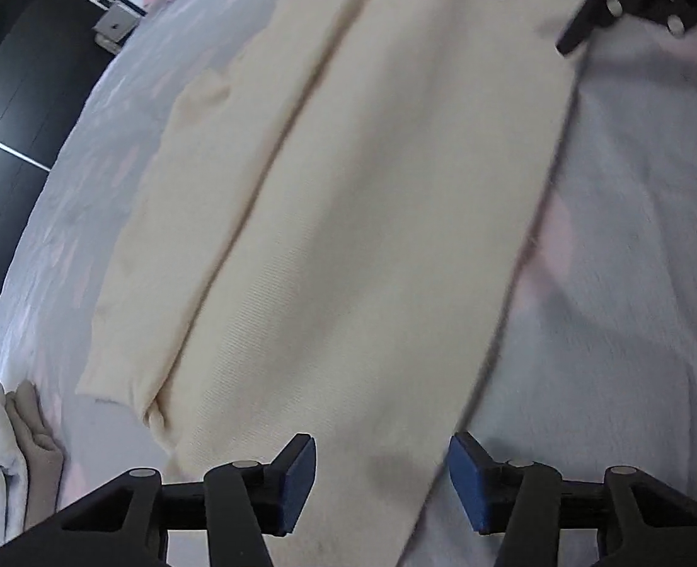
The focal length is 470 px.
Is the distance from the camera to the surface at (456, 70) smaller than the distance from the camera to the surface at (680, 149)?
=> No
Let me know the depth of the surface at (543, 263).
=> 17.1 cm or so.
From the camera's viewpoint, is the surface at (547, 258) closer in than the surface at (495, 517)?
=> No
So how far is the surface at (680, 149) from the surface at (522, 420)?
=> 12.7 cm
